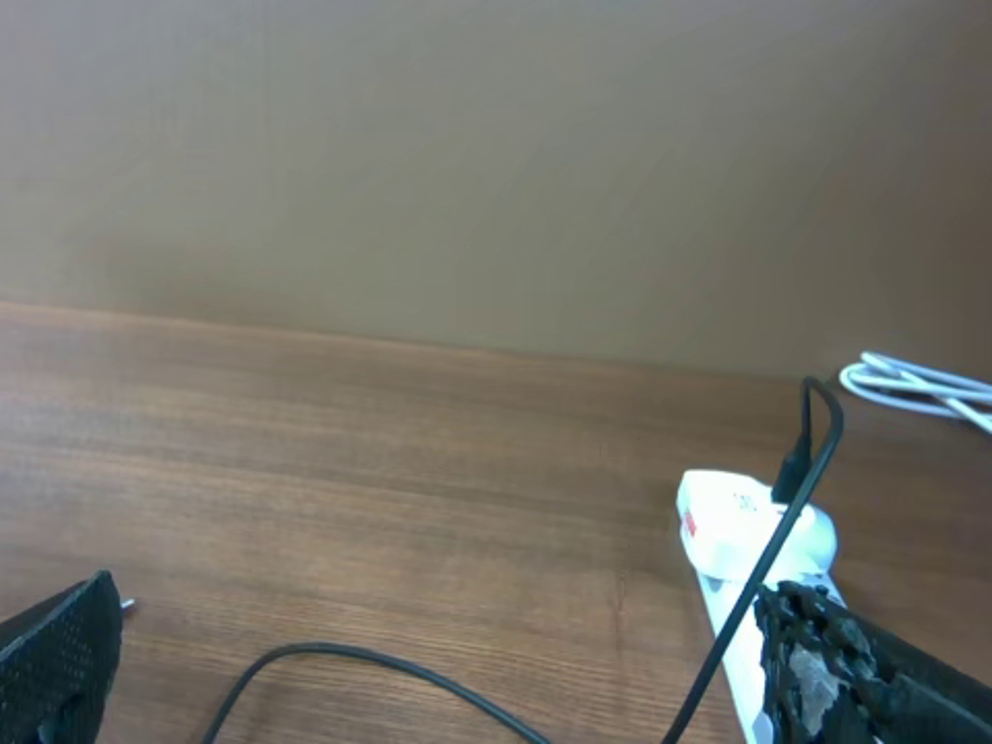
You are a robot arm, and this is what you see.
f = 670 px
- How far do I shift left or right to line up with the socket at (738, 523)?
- 14 cm to the right
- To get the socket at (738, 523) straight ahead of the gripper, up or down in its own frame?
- down
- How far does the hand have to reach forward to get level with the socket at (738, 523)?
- 20 cm
